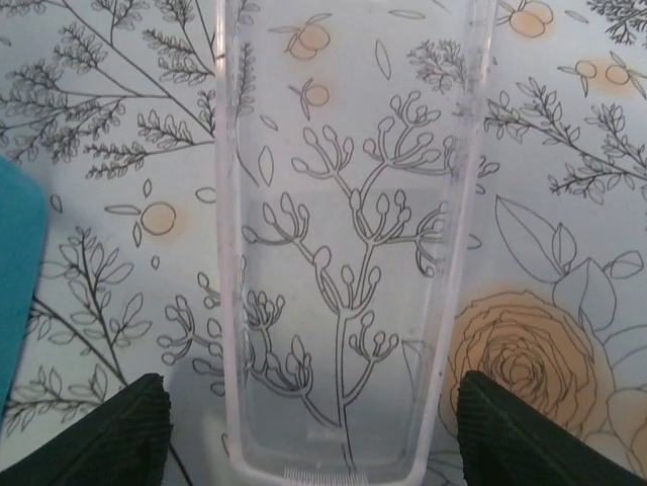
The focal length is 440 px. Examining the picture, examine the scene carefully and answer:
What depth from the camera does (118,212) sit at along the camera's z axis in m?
0.111

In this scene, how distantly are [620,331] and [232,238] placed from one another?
0.098 m

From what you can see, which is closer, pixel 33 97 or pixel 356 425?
pixel 356 425

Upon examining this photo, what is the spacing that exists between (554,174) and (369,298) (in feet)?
0.202

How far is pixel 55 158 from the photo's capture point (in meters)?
0.115

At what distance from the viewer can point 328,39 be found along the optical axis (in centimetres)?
13.0

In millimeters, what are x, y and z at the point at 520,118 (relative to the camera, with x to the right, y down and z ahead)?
(55, -35, 124)

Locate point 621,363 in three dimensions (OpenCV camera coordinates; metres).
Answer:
(0.070, 0.029, 0.104)

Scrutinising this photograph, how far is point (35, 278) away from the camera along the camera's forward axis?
0.335 feet

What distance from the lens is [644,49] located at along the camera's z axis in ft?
0.439

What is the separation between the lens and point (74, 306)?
0.103m

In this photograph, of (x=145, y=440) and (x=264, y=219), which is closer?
(x=145, y=440)

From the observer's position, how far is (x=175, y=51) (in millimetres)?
127

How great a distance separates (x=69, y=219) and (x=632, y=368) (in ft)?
0.470

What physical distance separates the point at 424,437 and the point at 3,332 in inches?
3.79

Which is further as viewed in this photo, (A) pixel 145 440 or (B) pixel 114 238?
(B) pixel 114 238

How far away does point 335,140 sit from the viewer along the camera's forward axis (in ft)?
0.393

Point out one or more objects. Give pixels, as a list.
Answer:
- clear plastic cover (343, 232)
